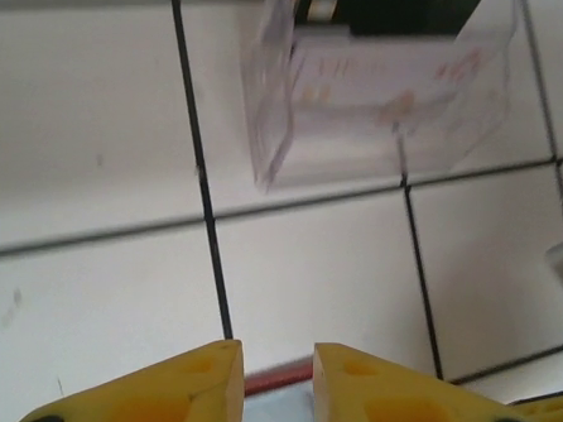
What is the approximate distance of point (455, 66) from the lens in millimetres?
210

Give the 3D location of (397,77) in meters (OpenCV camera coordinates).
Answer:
(0.048, -0.056, 0.207)

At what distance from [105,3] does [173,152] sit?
71mm

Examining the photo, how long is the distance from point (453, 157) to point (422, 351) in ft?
0.326

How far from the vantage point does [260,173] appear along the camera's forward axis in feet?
0.741

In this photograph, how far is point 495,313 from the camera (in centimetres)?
26.3

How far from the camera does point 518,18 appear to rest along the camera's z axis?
0.915 ft

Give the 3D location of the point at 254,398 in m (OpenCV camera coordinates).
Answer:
(-0.011, 0.079, 0.214)

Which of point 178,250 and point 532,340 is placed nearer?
point 178,250

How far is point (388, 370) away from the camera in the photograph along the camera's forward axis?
7.8 cm

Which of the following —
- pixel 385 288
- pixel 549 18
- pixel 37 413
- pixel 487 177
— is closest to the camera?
pixel 37 413

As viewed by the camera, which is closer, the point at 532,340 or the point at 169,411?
the point at 169,411

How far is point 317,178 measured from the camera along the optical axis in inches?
9.25

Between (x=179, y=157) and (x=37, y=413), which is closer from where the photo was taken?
(x=37, y=413)

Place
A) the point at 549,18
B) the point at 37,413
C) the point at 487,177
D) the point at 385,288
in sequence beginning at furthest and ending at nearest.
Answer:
the point at 549,18 → the point at 487,177 → the point at 385,288 → the point at 37,413

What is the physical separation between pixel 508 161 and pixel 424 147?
54 millimetres

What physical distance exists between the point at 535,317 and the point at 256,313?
0.154m

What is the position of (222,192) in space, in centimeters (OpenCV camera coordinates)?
(-2.6, -0.8, 22.1)

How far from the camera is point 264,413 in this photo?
0.705ft

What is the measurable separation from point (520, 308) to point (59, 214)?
0.761 feet

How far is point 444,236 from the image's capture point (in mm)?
256

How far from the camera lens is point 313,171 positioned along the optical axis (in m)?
0.234

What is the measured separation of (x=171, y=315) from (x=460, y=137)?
0.170 meters
